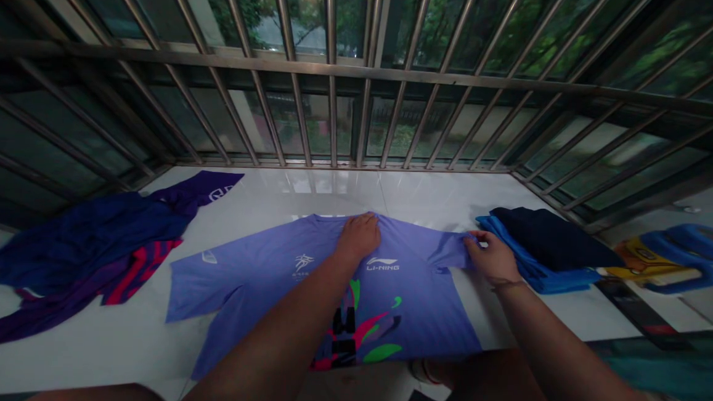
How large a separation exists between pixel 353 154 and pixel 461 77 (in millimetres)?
481

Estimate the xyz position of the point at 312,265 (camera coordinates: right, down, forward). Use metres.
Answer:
(-0.103, 0.202, 0.477)

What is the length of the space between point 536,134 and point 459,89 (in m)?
0.447

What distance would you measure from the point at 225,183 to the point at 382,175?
59.4 cm

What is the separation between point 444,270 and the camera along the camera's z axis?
0.468 metres

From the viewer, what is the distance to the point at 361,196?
0.944 m

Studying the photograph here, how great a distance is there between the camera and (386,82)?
1.822 ft

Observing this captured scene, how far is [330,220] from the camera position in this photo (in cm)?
56.6

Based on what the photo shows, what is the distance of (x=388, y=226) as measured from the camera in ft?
1.880

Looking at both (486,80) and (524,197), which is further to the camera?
(524,197)

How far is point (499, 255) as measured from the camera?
397 millimetres

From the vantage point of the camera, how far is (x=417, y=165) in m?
0.828

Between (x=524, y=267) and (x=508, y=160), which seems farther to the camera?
(x=508, y=160)

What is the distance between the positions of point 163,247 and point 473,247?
724mm

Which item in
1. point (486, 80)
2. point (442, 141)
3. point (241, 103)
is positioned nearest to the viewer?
point (486, 80)

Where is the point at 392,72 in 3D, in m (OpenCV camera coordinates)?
(0.096, -0.449, 0.465)

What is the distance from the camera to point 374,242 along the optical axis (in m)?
0.487

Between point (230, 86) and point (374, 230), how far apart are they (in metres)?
0.742

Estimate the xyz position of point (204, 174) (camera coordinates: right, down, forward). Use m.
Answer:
(-0.552, -0.128, 0.707)

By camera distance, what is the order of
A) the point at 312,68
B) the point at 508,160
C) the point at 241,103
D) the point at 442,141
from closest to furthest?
1. the point at 312,68
2. the point at 442,141
3. the point at 508,160
4. the point at 241,103

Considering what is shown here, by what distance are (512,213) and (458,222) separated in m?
0.569

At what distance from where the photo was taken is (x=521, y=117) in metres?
0.697

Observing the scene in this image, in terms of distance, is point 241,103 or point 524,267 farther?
point 241,103
